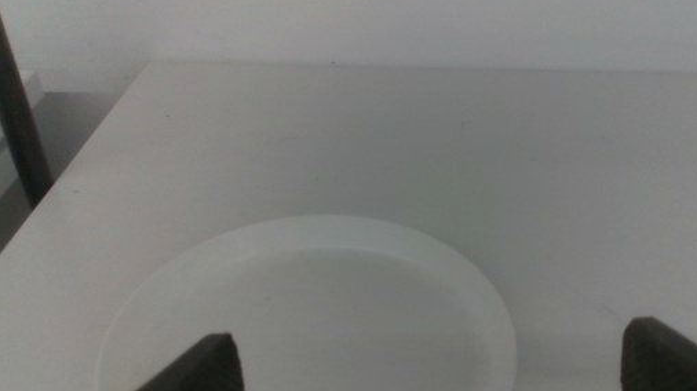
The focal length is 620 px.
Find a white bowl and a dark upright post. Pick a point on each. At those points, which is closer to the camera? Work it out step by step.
White bowl: pixel (307, 335), depth ≈ 32.3 cm
Dark upright post: pixel (10, 94), depth ≈ 38.4 cm
Compare the depths: 32.3 < 38.4
Answer: white bowl
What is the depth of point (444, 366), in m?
0.309
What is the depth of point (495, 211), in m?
0.430
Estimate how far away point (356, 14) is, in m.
0.598
